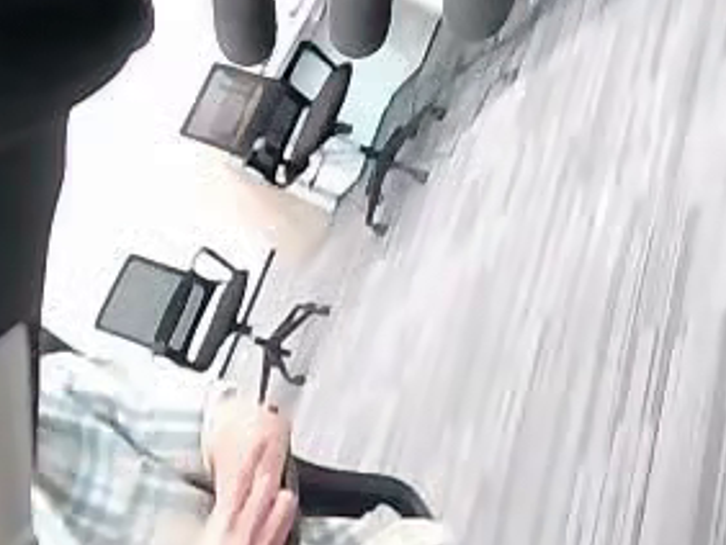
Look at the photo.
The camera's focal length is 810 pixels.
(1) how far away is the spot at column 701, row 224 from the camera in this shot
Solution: 5.3 ft.
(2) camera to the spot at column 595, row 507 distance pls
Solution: 5.0 ft.
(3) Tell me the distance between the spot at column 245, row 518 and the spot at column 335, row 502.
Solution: 0.6 ft.
